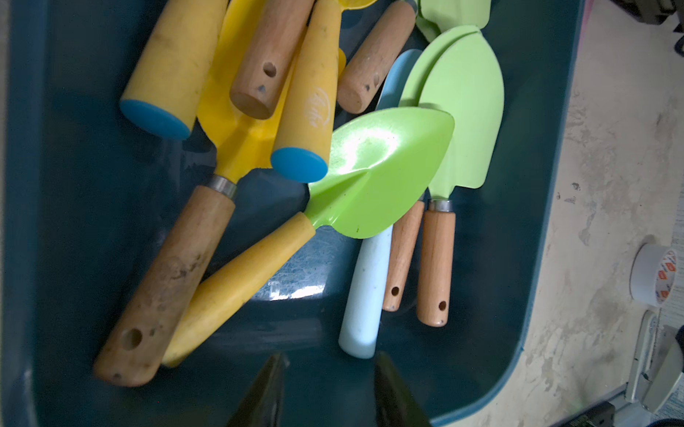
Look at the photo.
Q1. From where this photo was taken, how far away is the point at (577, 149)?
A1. Approximately 29.9 centimetres

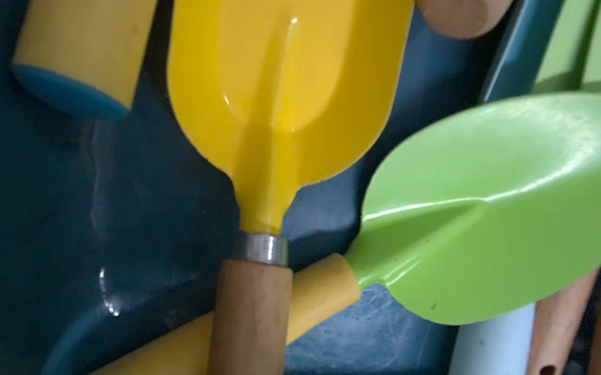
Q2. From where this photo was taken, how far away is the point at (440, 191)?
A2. Approximately 13.5 centimetres

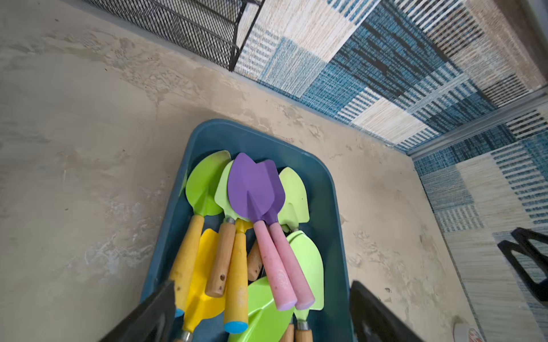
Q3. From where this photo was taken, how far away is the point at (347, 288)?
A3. Approximately 26.6 centimetres

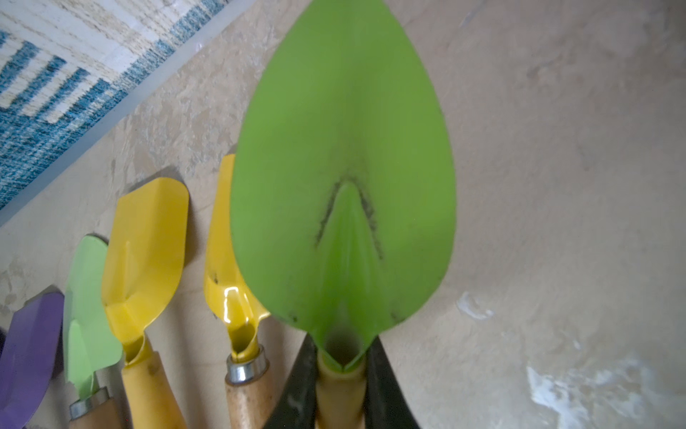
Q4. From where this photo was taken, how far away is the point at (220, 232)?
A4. Approximately 12.9 centimetres

